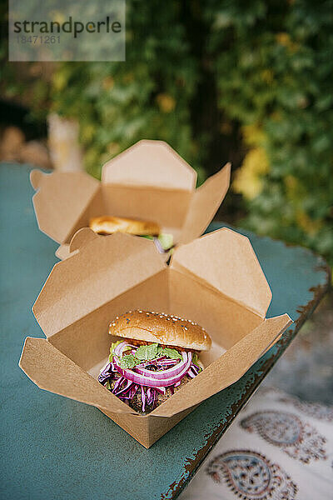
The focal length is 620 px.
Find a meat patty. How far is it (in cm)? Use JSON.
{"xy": [159, 400], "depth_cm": 60.1}
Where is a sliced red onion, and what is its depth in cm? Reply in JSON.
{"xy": [152, 380], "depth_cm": 60.0}
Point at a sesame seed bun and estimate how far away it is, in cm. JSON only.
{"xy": [161, 330], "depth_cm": 65.3}
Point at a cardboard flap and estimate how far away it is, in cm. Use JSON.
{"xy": [226, 367], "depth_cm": 55.5}
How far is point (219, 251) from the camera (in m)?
0.691
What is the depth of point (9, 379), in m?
0.638
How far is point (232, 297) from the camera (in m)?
0.686
